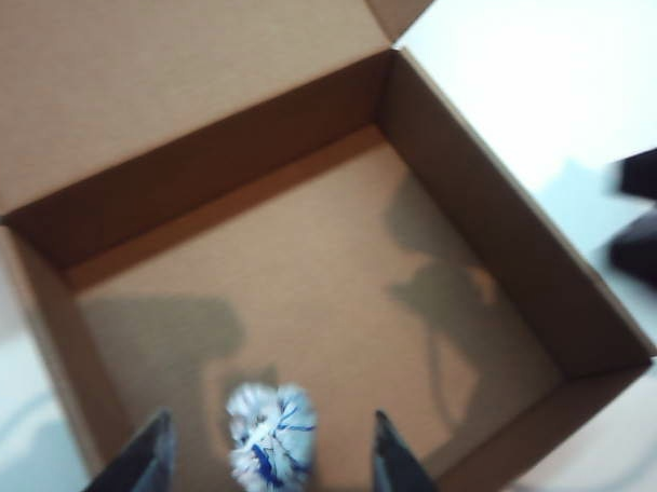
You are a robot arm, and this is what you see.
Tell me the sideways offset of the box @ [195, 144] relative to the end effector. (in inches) 2.0in to the left
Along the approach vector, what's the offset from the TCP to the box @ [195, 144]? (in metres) ~0.159m
